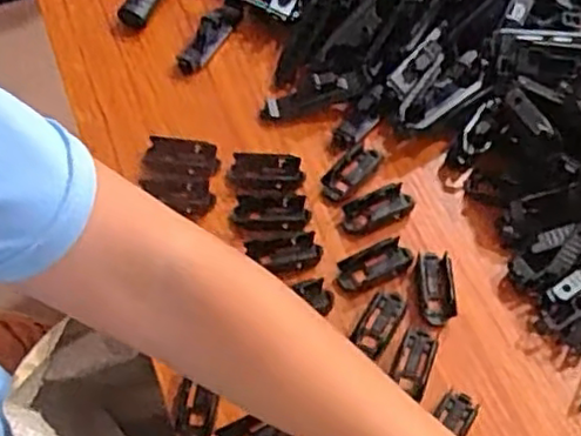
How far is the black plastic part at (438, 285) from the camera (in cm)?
47.6
